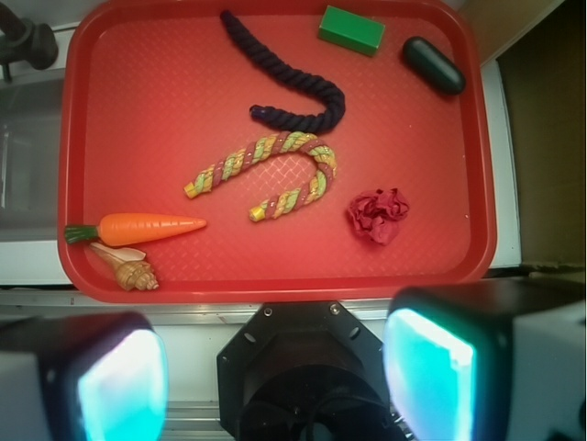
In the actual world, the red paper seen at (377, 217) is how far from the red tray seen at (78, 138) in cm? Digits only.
31.4
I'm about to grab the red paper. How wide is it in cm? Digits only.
5.0
